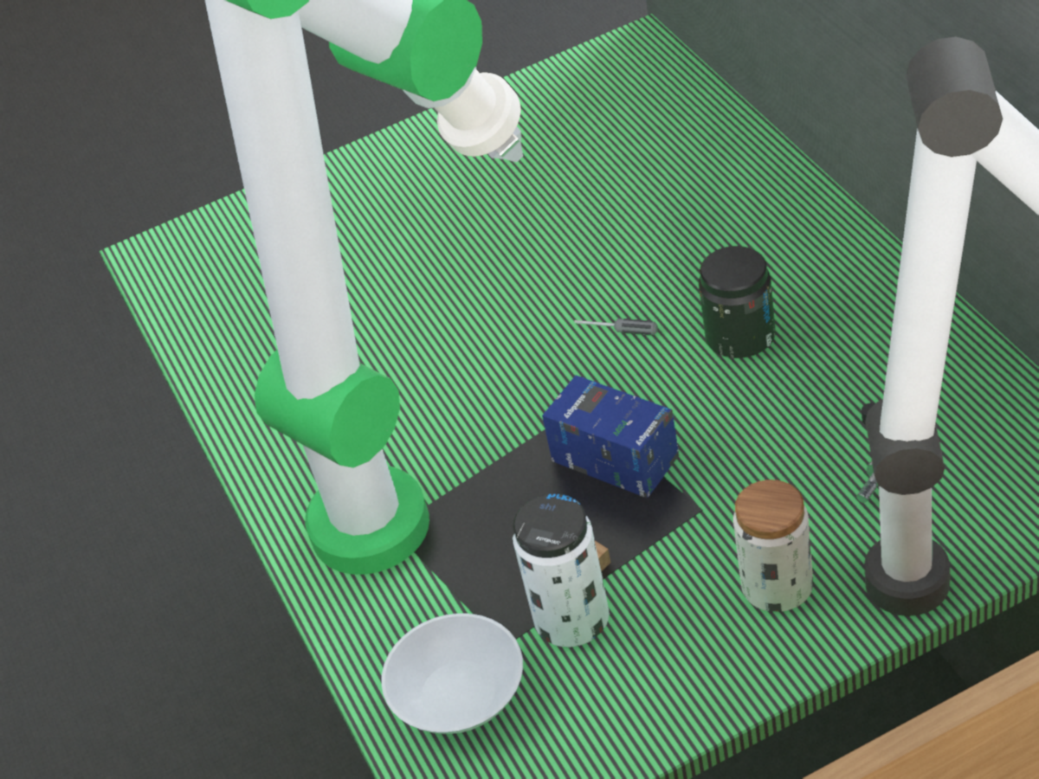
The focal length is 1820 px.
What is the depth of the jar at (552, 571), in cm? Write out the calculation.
Real size ≈ 7.1 cm
Endpoints: (523, 579), (597, 561)
Size in the image = √((597 - 523)² + (579 - 561)²) = 76 px
Depth = focal length · real size / size in the image = 1820 · 7.1 / 76 = 170.0 cm
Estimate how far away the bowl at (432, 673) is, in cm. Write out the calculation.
Real size ≈ 13.2 cm
Endpoints: (382, 673), (520, 673)
Size in the image = 520 - 382 = 138 px
Depth = focal length · real size / size in the image = 1820 · 13.2 / 138 = 174.1 cm
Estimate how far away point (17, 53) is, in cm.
401.0
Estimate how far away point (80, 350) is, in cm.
327.2
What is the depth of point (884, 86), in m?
1.956
